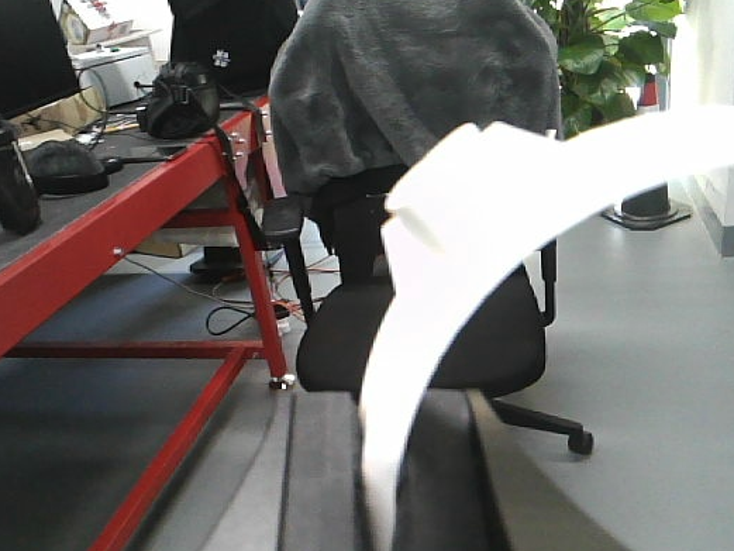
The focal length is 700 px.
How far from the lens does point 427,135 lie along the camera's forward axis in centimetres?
152.9

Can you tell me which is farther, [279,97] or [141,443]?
[141,443]

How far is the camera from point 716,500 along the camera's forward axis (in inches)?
56.46

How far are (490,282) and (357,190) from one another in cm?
151.2

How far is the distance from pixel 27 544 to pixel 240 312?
0.952 meters

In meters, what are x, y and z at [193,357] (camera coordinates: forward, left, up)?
(2.056, 0.484, -0.228)

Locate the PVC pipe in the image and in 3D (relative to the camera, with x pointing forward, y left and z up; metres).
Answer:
[413, 310], at (0.098, -0.006, -0.005)

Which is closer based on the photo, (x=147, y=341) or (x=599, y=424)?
(x=599, y=424)

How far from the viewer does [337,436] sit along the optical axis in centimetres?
9.6

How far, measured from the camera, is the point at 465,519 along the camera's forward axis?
86 millimetres

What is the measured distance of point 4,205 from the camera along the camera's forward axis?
1.172 meters

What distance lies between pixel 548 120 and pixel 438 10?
316 millimetres

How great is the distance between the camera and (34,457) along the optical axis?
193.6 centimetres

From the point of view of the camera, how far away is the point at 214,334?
7.602 feet

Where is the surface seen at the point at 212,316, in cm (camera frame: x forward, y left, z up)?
(244.3, 51.6, -13.5)

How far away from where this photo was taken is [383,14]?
1482 millimetres

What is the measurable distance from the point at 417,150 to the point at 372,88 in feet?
0.524

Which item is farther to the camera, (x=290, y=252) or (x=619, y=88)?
(x=619, y=88)
